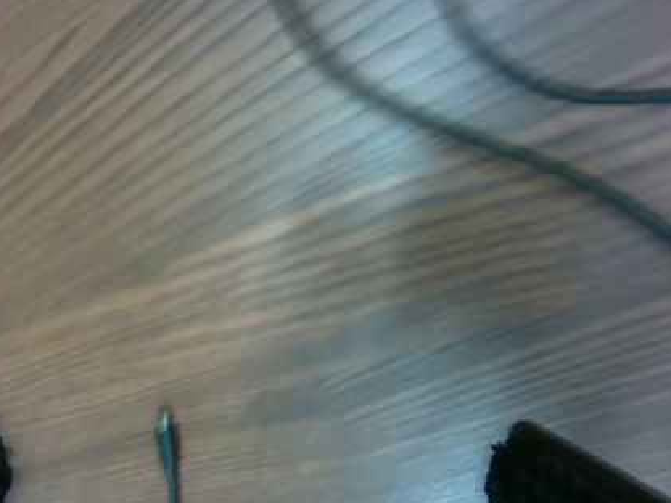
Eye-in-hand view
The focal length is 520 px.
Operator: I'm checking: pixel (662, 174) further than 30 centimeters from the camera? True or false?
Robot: false
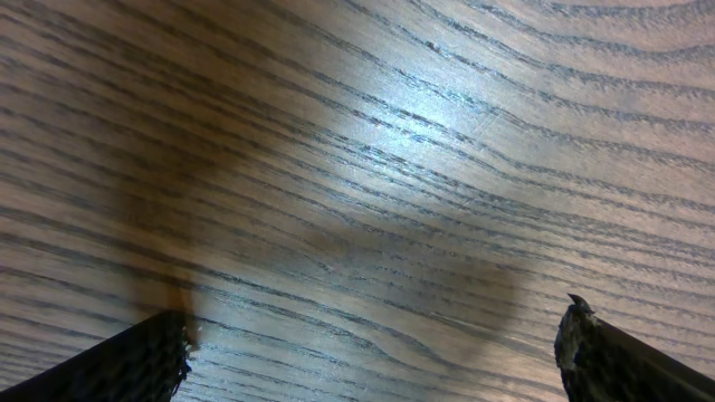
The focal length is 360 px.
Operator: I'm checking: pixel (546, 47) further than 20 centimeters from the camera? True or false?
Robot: false
